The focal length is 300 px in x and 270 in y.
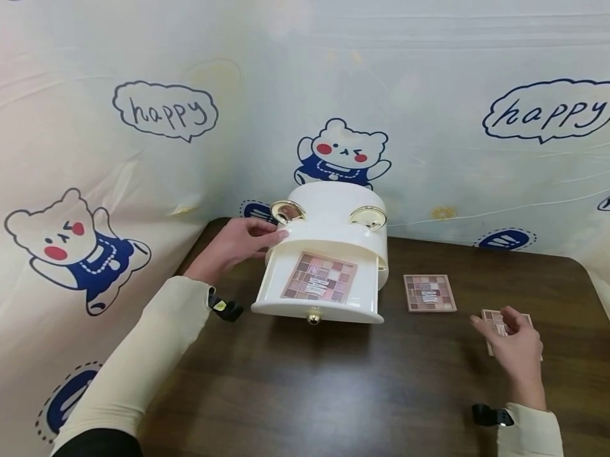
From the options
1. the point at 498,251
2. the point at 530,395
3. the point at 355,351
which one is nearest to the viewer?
the point at 530,395

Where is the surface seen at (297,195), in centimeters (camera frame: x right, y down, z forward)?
(-1.5, -7.5, 62.7)

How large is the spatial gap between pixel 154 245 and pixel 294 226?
311mm

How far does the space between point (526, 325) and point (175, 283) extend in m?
0.540

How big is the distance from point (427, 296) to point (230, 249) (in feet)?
1.483

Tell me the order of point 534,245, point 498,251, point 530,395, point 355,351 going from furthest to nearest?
point 498,251
point 534,245
point 355,351
point 530,395

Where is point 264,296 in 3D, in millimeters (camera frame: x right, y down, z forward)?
(-65, 124, 505)

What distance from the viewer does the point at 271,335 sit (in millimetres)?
639

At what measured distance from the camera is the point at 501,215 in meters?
0.626

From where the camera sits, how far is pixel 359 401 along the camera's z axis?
52.7cm

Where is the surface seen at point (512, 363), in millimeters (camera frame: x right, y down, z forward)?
(301, 220, 399)

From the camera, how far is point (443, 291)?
2.163 ft

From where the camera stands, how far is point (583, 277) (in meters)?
0.673

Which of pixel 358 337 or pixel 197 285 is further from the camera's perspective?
pixel 358 337

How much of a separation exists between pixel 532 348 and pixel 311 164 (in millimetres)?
527

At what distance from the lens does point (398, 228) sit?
756 mm

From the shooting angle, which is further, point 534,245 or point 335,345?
point 534,245

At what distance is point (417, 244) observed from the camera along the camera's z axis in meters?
0.802

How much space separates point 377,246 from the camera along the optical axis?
20.41 inches

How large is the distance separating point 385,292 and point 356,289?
0.234m

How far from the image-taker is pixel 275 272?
0.537m

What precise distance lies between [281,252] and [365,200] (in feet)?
0.655
